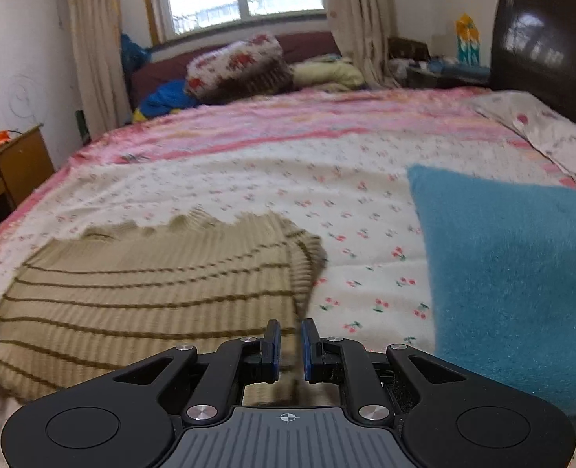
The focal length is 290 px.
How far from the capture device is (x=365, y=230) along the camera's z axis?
31.6 cm

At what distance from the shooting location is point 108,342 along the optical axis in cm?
18.2

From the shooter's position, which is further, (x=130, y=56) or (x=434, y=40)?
(x=130, y=56)

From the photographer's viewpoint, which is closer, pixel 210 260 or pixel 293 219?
pixel 210 260

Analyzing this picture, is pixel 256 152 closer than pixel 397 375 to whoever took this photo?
No

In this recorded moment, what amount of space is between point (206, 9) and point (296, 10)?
2.484 ft

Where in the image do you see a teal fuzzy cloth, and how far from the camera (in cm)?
(516,283), 13.4 cm

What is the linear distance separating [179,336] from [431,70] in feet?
5.485

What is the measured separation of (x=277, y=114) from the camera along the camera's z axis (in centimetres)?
77.9

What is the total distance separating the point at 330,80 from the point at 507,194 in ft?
4.846

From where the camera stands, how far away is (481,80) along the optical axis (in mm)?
1080

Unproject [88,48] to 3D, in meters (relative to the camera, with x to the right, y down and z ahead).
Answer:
(-1.548, -1.490, 1.553)

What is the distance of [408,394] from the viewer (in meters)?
0.064

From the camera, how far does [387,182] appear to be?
1.287 ft

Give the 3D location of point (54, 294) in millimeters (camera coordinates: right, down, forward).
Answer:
(-247, 58, 232)

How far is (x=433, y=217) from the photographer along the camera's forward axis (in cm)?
23.2

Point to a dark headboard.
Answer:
(548, 51)

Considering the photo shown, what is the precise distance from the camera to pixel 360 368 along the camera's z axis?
7.3 cm

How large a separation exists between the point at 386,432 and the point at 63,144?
8.578ft
